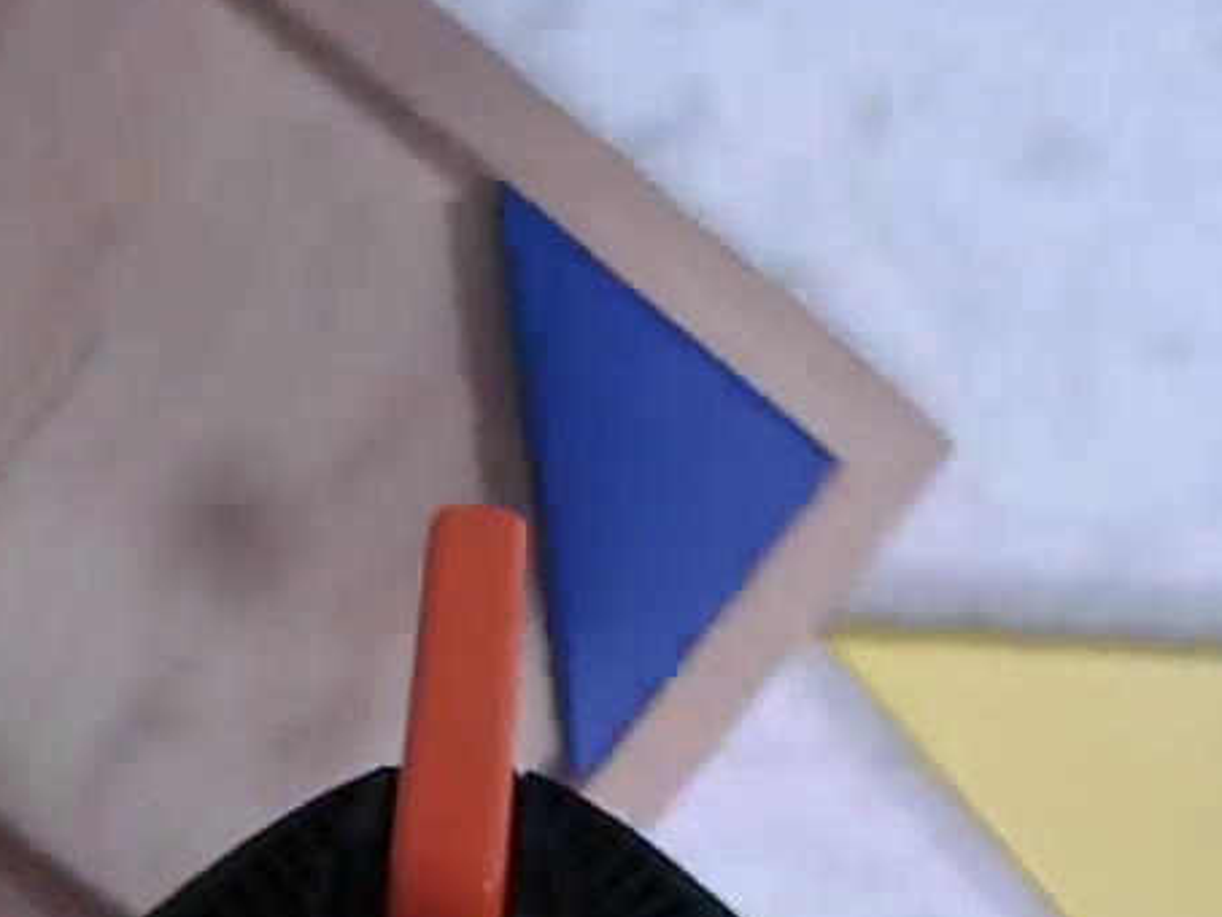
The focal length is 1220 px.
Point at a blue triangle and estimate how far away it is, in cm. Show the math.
Pixel: (640, 486)
Edges: (531, 483), (820, 446)
Span in the image = √((820 - 531)² + (483 - 446)²) = 291 px
Physical span ≈ 3.5 cm
Distance = focal length × physical span / span in the image = 1220 × 3.5 / 291 = 14.7 cm
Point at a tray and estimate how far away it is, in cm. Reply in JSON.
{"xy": [84, 446], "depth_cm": 14.9}
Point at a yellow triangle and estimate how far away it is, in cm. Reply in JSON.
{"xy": [1107, 799], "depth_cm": 15.5}
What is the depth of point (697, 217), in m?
0.148
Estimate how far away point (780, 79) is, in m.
0.146
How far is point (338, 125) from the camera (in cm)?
14.1
